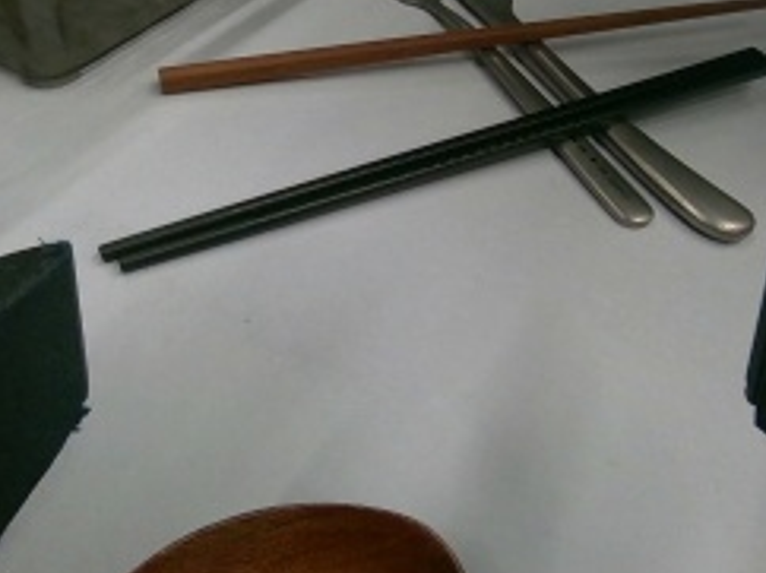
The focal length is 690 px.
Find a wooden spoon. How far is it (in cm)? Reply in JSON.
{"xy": [305, 552], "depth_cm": 12.0}
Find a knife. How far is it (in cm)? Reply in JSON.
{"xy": [691, 197], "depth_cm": 20.6}
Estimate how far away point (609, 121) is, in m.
0.224
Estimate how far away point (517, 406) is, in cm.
15.7
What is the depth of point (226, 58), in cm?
24.1
